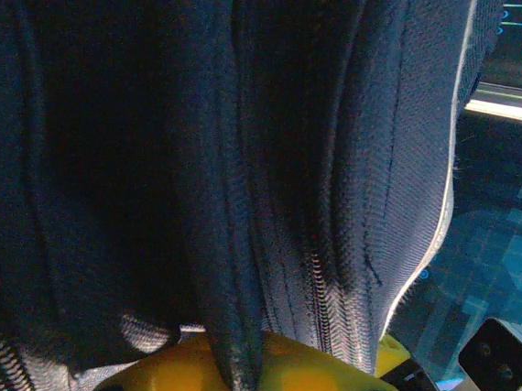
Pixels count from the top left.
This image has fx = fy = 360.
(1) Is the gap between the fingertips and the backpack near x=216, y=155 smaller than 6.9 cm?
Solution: Yes.
